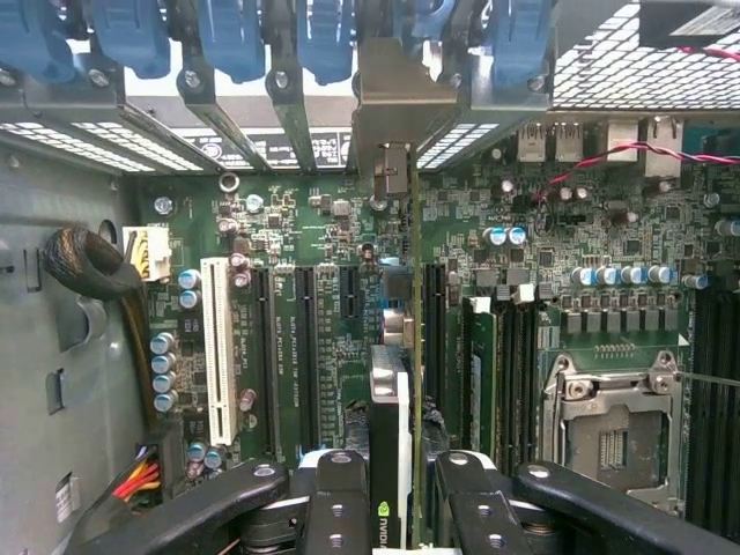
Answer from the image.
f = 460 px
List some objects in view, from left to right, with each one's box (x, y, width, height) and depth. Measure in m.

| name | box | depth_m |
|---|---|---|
| blue plastic latch | [0, 0, 75, 83] | 0.088 |
| black cable bundle | [43, 225, 113, 204] | 0.149 |
| blue plastic latch | [90, 0, 80, 79] | 0.090 |
| red wire | [113, 464, 45, 34] | 0.193 |
| green motherboard | [140, 163, 600, 328] | 0.214 |
| blue plastic latch | [198, 0, 67, 83] | 0.091 |
| white expansion slot | [200, 258, 38, 187] | 0.204 |
| blue plastic latch | [296, 0, 58, 86] | 0.095 |
| blue plastic latch | [483, 0, 69, 88] | 0.094 |

